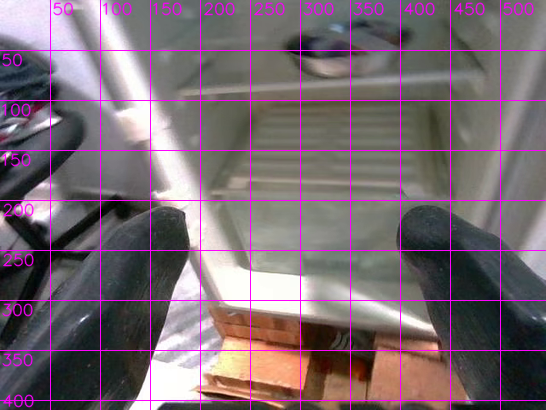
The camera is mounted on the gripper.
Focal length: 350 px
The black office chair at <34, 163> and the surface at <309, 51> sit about 0.730 metres from each other.
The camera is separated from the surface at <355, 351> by 0.806 metres.
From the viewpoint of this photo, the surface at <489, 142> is 0.362 metres away.
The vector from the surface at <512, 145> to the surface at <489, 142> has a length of 0.044 metres.
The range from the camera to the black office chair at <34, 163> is 0.816 metres.
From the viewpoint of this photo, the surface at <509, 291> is 0.062 metres away.
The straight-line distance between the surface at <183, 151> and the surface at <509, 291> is 0.488 metres.
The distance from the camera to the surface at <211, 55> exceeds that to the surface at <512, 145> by 0.192 metres.
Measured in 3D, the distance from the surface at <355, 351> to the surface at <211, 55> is 0.699 metres.
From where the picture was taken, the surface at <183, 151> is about 0.507 metres away.
